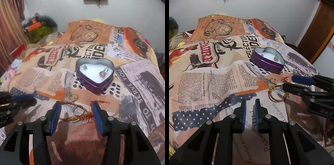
Can you tell how far pixel <79, 50> is from the camera? [inches]
11.4
Can you see whether pixel <11, 56> or pixel <88, 100> is farther from the camera?
pixel <11, 56>
Between pixel <45, 67> and the tin at pixel <91, 84>, which is further from where the shot was taken?
pixel <45, 67>
How much depth separates pixel <105, 51> from pixel <43, 44>? [inches]
24.2
What's the distance between pixel <79, 50> and the tin at pixel <91, 84>? [inches]
7.2
